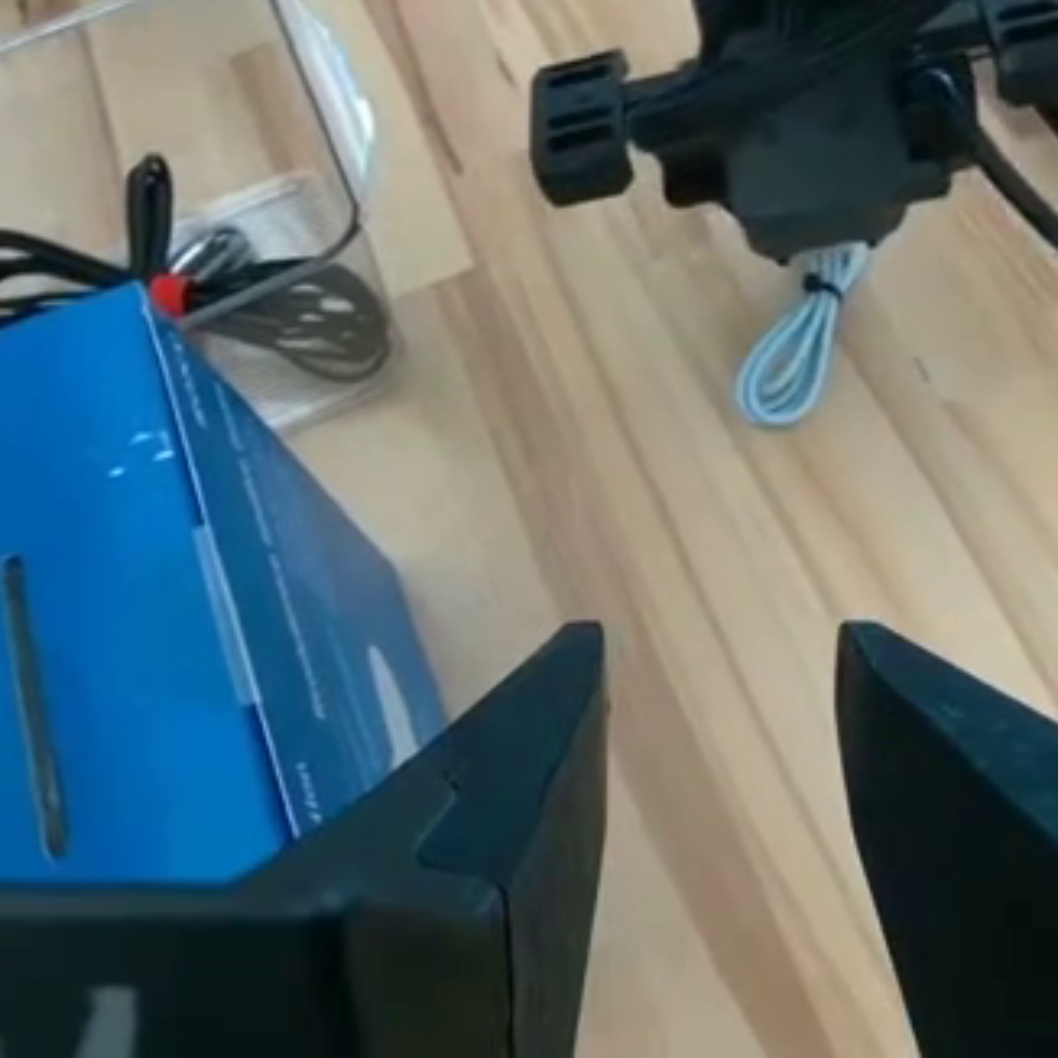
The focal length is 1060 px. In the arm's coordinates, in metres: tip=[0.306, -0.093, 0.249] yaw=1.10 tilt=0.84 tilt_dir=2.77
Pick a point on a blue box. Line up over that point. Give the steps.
Blue box: at (163, 679)
Where the gripper would land: (754, 904)
Offset right in the image ≈ -0.103 m
Offset up in the image ≈ 0.020 m
Image right, in the arm's axes = (cos(yaw), sin(yaw)) = (cos(1.10), sin(1.10)) = (0.454, 0.891)
Image up, in the arm's axes = (-sin(yaw), cos(yaw)) = (-0.891, 0.454)
Move = offset right × image right + offset up × image up = -0.103 × (0.454, 0.891) + 0.020 × (-0.891, 0.454) = (-0.065, -0.083) m
New position = tip + move = (0.306, -0.093) + (-0.065, -0.083) = (0.241, -0.176) m
Length of the move = √((-0.065)² + (-0.083)²) = 0.105 m
Lined up already (within 0.02 m)? 0.105 ≥ 0.02, so no
